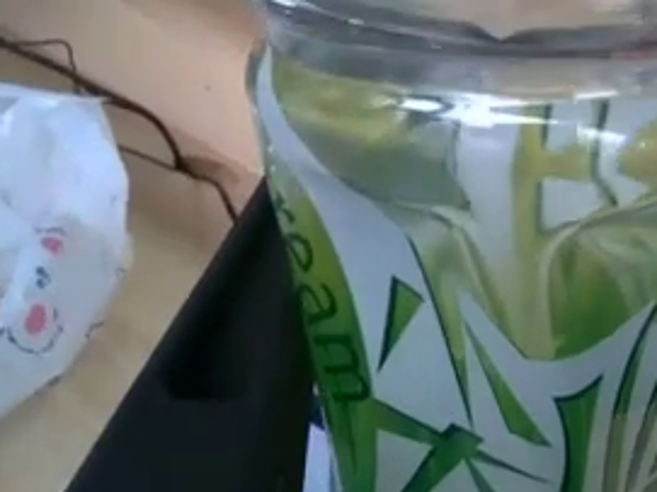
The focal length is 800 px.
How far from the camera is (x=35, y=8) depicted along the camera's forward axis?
0.727 metres

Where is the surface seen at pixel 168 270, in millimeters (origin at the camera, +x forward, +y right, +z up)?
(463, -87, -13)

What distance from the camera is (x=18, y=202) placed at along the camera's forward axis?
392 mm

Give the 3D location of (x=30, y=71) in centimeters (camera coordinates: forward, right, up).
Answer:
(66.1, -23.2, 13.9)

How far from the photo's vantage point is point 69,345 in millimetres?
365

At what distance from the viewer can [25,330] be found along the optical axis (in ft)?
1.089

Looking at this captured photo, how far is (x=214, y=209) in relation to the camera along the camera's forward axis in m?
0.543

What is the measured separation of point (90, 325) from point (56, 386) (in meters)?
0.043

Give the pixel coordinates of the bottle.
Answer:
[532,216]

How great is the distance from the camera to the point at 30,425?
32.5 cm

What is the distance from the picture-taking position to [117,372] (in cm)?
36.4

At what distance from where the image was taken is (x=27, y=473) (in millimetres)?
302
